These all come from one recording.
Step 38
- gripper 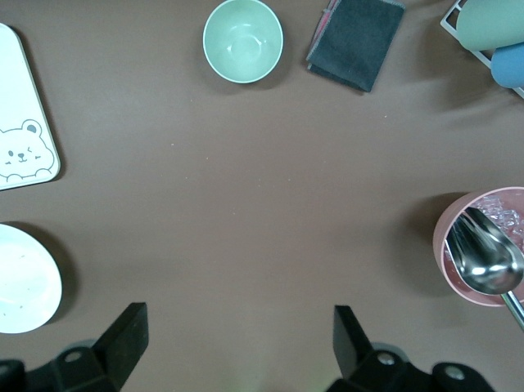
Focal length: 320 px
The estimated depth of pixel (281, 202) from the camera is 57.8 cm.
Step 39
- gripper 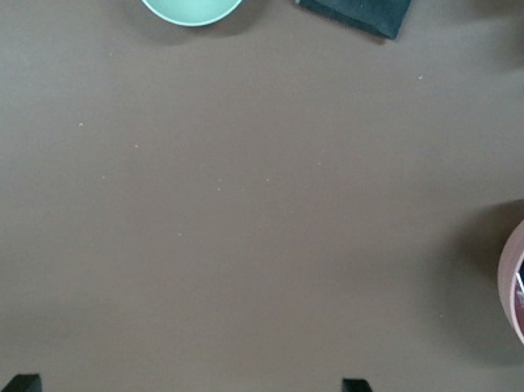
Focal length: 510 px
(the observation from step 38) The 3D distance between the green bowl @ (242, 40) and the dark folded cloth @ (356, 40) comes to 18.2 cm.
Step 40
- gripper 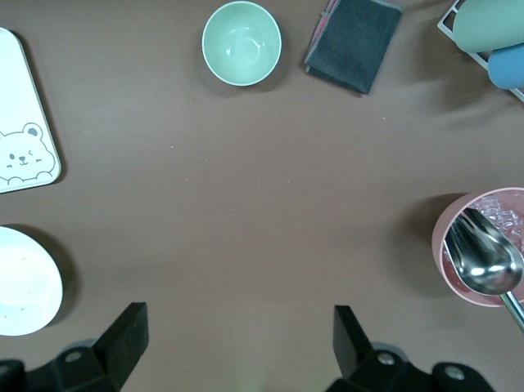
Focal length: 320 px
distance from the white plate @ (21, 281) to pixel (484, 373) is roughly 94.8 cm
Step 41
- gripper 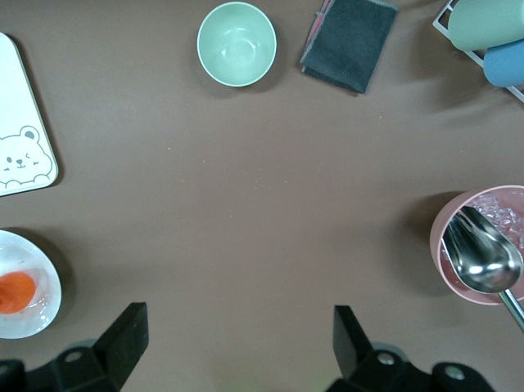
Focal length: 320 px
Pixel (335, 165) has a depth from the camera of 56.3 cm.
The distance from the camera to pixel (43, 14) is 52.3 cm.
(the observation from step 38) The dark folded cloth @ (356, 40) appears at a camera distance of 50.0 cm.
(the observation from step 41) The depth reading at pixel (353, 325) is 12.7 cm.
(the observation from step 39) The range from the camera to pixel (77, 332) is 60.1 cm.
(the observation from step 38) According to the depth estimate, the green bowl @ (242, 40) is 51.0 cm from the camera.
